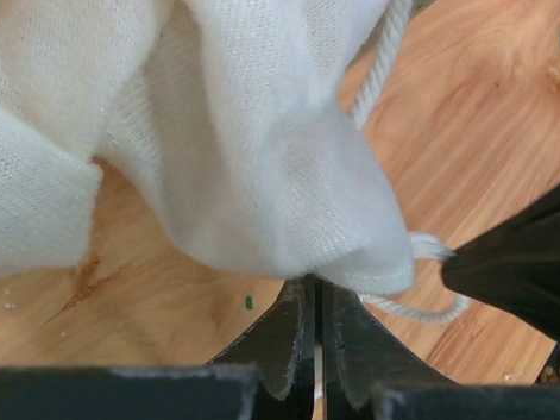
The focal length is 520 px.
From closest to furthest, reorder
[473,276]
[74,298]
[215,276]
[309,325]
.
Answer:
[309,325]
[473,276]
[74,298]
[215,276]

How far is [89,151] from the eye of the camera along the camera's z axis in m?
0.081

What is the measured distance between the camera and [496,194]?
0.317 meters

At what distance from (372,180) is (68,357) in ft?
0.457

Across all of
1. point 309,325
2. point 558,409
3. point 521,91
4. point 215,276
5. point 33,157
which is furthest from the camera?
point 521,91

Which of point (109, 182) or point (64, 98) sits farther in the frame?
point (109, 182)

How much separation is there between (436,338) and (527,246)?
13.6cm

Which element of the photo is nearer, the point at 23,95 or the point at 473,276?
the point at 23,95

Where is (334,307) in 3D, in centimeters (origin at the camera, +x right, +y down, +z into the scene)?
(1.1, 2.0, 10.5)

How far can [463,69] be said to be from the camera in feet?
1.079

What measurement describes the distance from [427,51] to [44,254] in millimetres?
286

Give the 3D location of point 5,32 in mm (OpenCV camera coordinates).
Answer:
(-39, -25, 76)

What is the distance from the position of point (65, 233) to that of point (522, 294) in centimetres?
14.2

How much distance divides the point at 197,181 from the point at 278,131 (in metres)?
0.017

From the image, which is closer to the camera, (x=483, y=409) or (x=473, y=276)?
(x=483, y=409)

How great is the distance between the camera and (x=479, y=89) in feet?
1.089

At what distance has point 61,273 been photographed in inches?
7.82

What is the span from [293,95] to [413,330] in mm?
206

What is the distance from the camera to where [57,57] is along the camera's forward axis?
77 mm

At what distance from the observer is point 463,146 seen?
312 mm

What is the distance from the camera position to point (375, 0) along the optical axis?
10.5 cm

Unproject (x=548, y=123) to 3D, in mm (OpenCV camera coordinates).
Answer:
(196, -64, 359)

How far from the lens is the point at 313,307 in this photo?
108 mm
